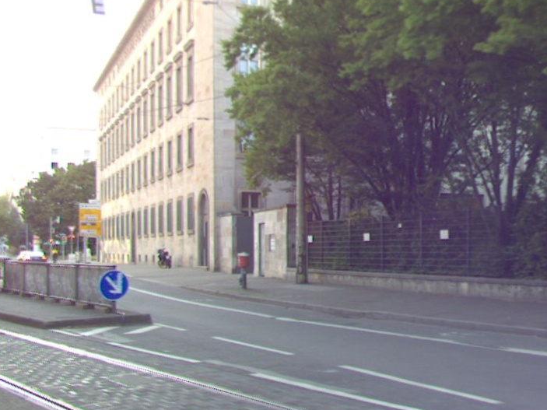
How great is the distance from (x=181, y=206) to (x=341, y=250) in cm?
2506

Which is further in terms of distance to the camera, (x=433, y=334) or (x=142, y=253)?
(x=142, y=253)

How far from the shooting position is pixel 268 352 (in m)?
12.0

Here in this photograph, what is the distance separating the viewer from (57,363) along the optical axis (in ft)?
35.7

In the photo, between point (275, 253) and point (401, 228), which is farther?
point (275, 253)

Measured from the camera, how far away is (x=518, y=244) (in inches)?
785

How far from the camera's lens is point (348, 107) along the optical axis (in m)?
24.5

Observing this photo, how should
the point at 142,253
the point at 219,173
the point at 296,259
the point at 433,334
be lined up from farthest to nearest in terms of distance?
the point at 142,253, the point at 219,173, the point at 296,259, the point at 433,334

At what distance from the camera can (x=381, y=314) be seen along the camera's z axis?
19.0m

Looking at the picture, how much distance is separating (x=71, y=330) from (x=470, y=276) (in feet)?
35.8

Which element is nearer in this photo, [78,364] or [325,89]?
[78,364]

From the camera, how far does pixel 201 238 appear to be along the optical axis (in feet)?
158

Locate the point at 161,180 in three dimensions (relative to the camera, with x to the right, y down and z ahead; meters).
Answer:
(-7.73, -1.62, 59.33)

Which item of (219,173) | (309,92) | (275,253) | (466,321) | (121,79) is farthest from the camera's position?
(121,79)

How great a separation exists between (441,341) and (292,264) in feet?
63.6

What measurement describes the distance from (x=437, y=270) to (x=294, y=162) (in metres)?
9.33

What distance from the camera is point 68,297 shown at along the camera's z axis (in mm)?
19340

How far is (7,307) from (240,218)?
24.2m

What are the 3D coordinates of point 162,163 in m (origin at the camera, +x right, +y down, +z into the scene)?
(-7.70, -2.88, 59.48)

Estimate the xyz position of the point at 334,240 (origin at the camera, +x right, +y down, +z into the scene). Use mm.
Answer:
(2564, 1419, 32541)

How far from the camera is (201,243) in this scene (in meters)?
48.3

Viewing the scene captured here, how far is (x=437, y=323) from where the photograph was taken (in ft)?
53.6

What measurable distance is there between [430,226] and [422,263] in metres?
2.37
